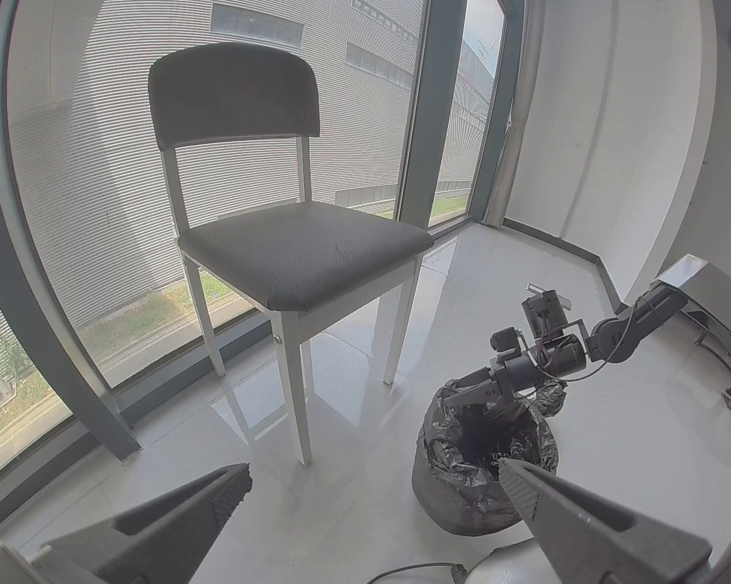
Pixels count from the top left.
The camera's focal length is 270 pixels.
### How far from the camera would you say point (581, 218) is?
Estimated at 210 centimetres.

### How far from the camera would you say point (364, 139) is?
Estimated at 107 centimetres.

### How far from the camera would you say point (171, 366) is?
Estimated at 60 centimetres.

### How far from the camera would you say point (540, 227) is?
Estimated at 238 centimetres.

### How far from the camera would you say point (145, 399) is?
Estimated at 52 centimetres.

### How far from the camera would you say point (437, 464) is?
Estimated at 35 centimetres.

